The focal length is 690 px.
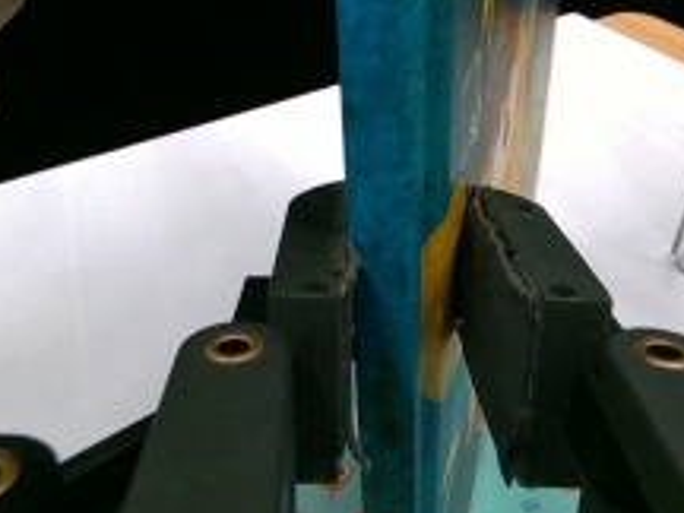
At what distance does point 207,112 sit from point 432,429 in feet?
3.158

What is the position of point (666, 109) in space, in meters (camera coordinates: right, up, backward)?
(0.208, 0.094, -0.430)

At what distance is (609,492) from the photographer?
0.229 ft

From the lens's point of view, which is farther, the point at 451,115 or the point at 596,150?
the point at 596,150

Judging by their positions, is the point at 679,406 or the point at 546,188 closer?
the point at 679,406

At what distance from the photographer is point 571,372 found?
7.6 centimetres

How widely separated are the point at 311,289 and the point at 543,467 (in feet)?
0.111

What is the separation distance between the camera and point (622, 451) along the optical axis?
0.217 ft

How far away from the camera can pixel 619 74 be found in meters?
0.465

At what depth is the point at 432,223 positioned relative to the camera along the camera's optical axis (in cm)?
8.0

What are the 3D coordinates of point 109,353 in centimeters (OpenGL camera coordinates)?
(-9.9, -4.1, -29.9)

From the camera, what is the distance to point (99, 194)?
0.385 m

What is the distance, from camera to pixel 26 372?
29.3 cm

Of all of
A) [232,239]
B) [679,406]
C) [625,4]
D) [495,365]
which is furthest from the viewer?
[625,4]

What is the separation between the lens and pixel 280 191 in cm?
38.1

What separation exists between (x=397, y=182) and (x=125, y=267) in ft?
0.941

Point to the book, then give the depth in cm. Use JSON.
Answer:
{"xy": [419, 80], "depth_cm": 7.0}

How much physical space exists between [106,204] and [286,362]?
0.335 metres
